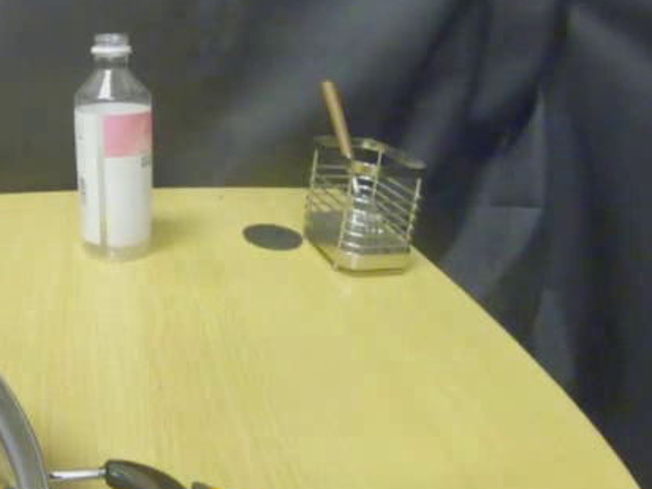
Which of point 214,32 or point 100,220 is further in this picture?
point 214,32

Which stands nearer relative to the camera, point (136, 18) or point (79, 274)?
point (79, 274)

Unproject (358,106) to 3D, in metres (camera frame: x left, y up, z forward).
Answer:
(-0.049, 0.179, 0.584)

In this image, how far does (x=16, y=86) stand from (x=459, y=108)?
532mm

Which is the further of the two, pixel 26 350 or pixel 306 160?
pixel 306 160

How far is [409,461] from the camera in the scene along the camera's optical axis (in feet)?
0.80

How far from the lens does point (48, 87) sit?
0.45m

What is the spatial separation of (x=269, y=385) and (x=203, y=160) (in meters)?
0.35

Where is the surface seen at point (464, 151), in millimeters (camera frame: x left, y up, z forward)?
(-201, 141, 675)

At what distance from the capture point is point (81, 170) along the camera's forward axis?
0.36m

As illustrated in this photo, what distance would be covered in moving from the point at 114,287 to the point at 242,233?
0.501 ft

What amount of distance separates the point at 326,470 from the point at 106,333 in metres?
0.17

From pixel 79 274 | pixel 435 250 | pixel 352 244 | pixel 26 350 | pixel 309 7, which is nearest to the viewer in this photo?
pixel 26 350

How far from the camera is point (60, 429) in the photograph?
0.692ft

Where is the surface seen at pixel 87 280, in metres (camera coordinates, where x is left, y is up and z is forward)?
(0.177, -0.031, 0.349)

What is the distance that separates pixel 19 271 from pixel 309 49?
40.2 centimetres

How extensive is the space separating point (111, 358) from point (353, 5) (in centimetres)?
48.9

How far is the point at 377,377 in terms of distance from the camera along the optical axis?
0.31 metres

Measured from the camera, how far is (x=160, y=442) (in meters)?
0.22

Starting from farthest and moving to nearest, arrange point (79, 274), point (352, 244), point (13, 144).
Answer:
point (13, 144) > point (352, 244) > point (79, 274)

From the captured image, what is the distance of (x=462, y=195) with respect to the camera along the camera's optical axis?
0.72 meters

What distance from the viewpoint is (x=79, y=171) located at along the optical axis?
36.0 centimetres

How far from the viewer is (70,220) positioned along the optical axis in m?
0.44
